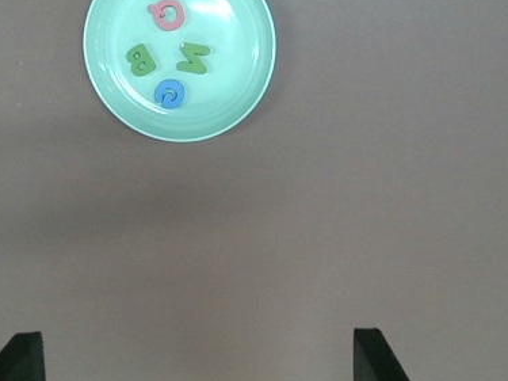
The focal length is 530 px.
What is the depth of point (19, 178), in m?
0.599
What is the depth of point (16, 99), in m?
0.579
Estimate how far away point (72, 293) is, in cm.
63.0
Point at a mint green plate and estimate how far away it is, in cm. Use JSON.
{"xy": [239, 26], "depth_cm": 55.3}
